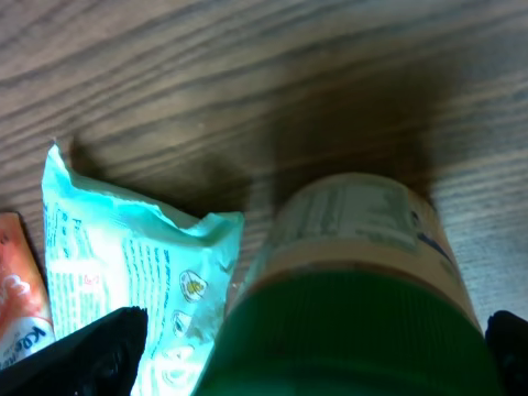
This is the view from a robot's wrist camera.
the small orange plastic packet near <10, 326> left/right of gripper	left
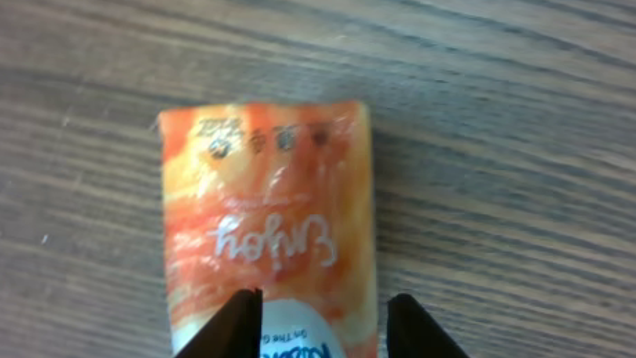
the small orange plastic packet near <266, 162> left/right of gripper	left
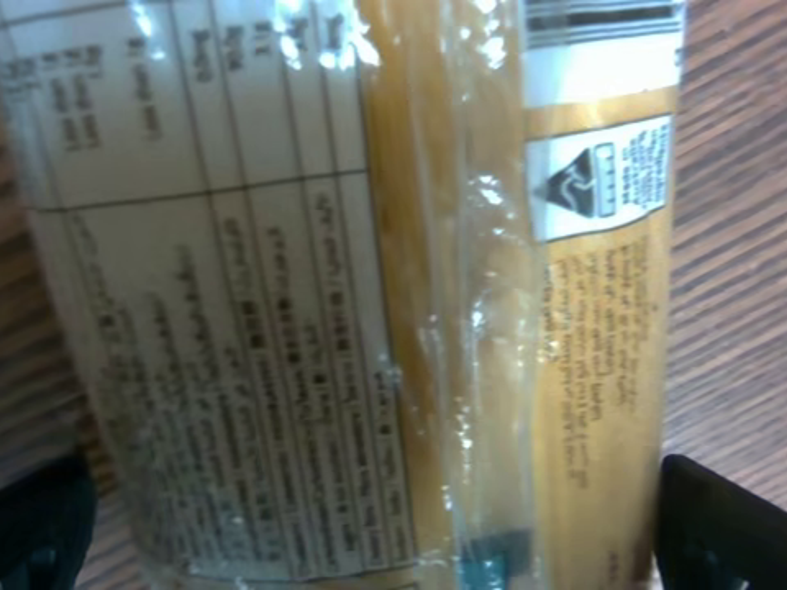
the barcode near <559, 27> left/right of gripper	right
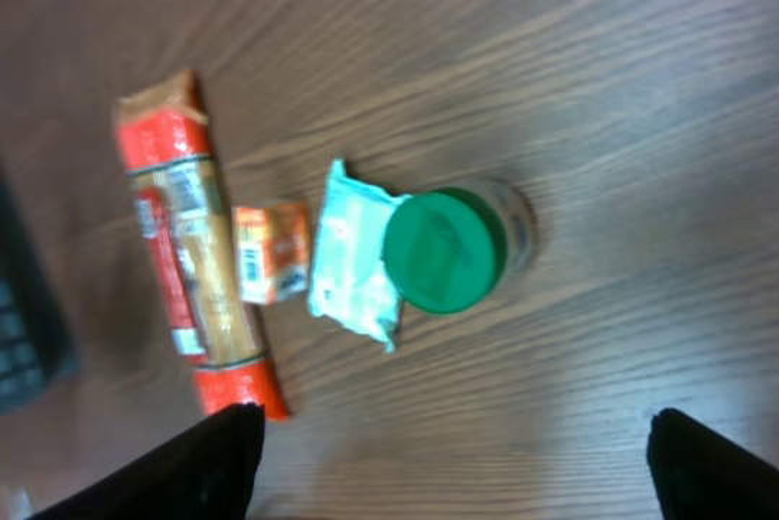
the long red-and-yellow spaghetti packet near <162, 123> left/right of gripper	left
